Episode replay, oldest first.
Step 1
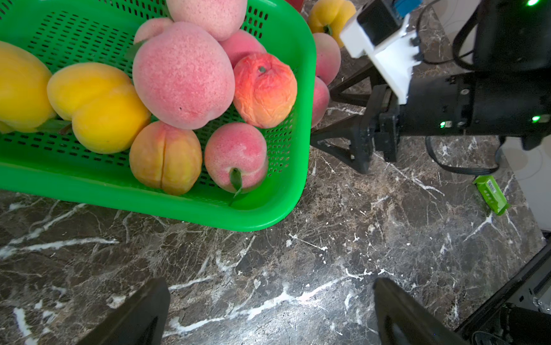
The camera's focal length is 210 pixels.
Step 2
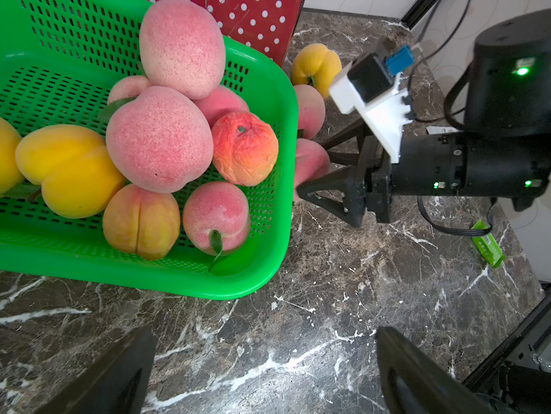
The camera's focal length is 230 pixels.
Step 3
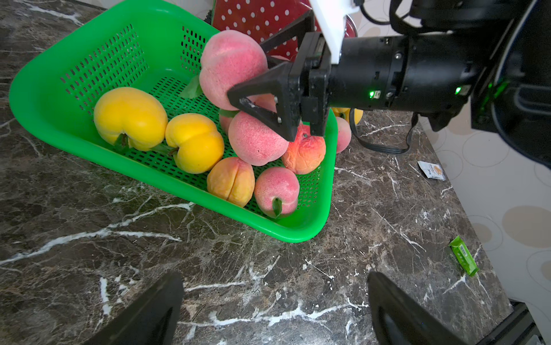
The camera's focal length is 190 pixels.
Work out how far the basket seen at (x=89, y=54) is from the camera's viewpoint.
It's roughly 236 millimetres from the lens.
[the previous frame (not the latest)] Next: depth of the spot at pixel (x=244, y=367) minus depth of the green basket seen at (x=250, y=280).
The gap is 67 millimetres.
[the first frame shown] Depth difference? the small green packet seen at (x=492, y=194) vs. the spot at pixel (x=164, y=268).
215 millimetres.
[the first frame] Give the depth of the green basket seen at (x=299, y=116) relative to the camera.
Estimated at 235 millimetres.
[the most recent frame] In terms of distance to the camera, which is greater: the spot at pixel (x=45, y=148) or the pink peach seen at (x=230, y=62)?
The spot at pixel (x=45, y=148) is deeper.
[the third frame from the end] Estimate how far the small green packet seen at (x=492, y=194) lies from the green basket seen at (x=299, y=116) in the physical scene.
Around 487 millimetres, point to point.
